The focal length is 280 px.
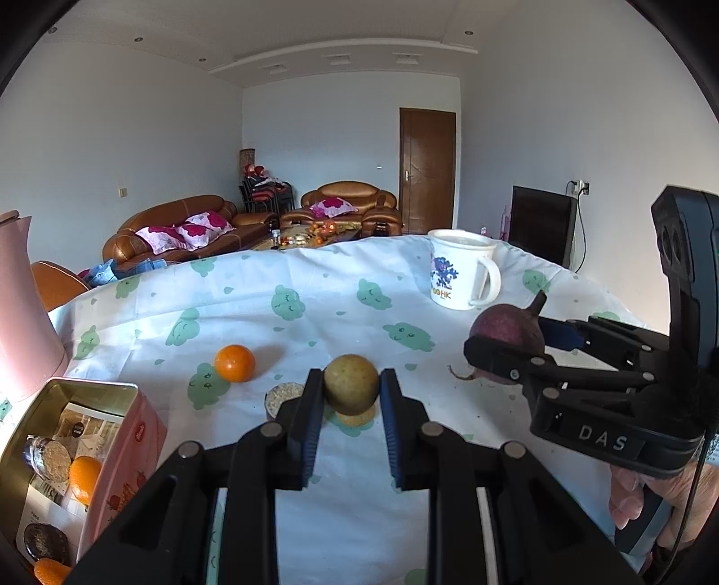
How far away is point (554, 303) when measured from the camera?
31.9 centimetres

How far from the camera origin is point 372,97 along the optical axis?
130.95 inches

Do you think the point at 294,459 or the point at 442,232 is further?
the point at 442,232

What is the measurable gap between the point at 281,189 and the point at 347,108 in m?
1.664

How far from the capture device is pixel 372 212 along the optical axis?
3.377 metres

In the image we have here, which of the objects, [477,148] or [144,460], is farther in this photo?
[477,148]

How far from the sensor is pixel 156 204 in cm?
232.8

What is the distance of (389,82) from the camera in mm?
3178

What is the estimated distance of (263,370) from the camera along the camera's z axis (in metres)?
0.252

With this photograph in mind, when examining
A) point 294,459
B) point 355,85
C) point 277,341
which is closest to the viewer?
point 294,459

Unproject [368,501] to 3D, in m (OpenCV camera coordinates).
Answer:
(0.010, 0.119, 0.138)

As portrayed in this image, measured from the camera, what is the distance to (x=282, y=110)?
11.562 ft

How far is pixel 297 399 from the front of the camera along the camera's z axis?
9.9 cm

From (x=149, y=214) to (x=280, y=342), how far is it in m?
2.804

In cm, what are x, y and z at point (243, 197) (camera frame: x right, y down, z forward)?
(-170.2, -172.5, 383.4)

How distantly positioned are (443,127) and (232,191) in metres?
3.459

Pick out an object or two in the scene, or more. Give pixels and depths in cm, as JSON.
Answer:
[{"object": "loose orange tangerine", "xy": [235, 362], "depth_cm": 22.4}, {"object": "white tablecloth", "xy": [342, 288], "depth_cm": 39.7}, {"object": "pink tin box", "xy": [130, 432], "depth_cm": 12.6}, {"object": "smaller yellow-green round fruit", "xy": [352, 385], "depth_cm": 10.6}]
